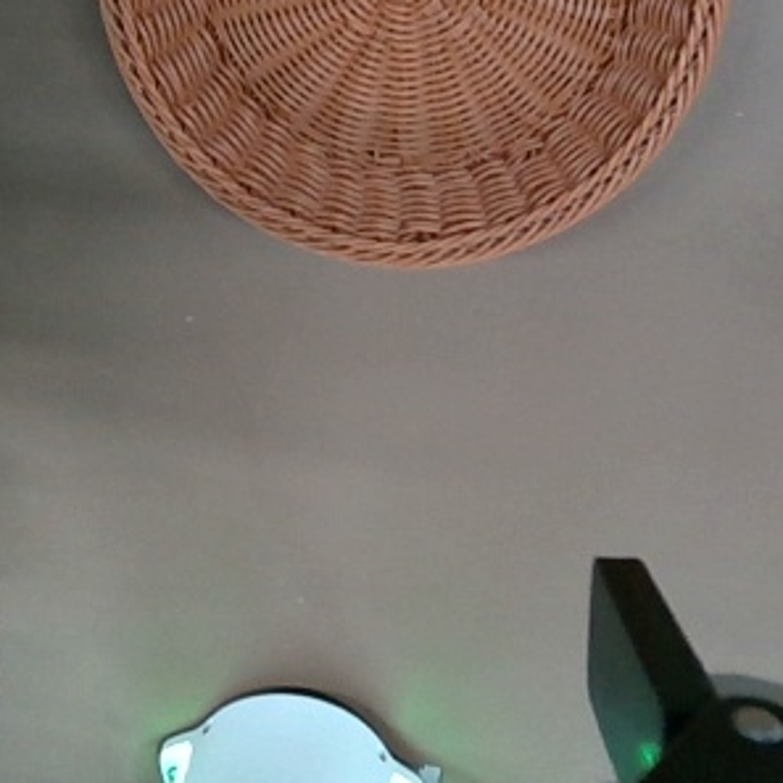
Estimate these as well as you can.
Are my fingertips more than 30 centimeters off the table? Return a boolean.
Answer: True
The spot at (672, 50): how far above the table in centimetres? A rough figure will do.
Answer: 5
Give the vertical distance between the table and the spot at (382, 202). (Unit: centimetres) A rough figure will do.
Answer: 3
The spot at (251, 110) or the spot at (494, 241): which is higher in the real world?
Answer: spot at (494, 241)
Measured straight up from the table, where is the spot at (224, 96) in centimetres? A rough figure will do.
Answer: 2
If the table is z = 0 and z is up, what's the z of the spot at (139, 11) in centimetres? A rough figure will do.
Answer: 4
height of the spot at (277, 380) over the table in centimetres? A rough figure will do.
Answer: 0
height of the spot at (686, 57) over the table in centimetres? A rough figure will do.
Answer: 6
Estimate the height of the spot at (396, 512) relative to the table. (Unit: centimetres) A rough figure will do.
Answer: 0
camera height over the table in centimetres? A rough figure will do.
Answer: 53
